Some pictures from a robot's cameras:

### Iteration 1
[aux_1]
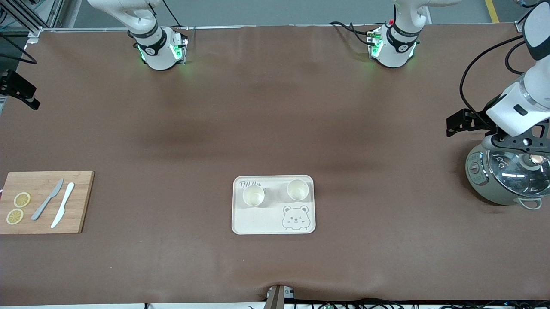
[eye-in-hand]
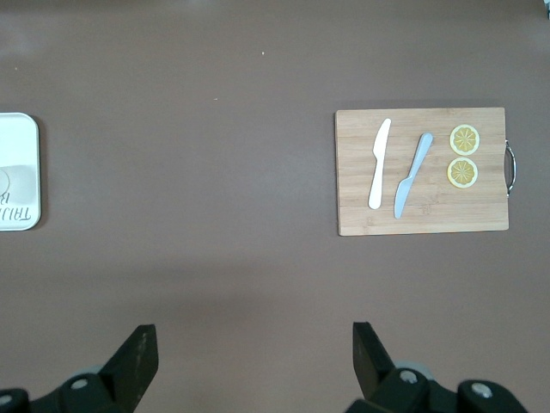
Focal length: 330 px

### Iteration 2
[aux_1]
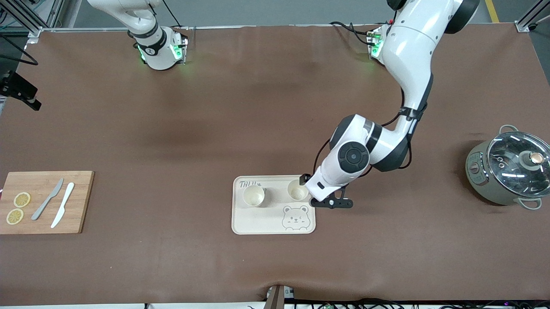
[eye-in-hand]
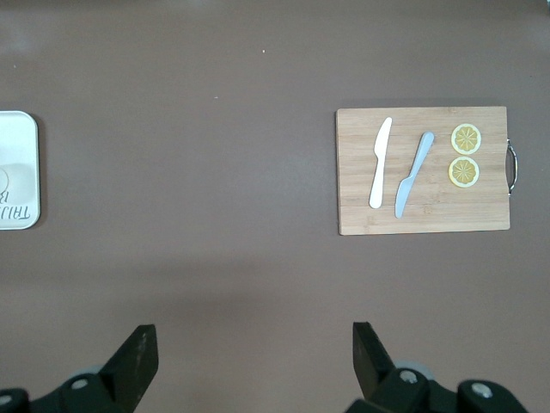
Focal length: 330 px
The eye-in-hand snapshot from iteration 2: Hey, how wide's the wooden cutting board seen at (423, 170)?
12.9 inches

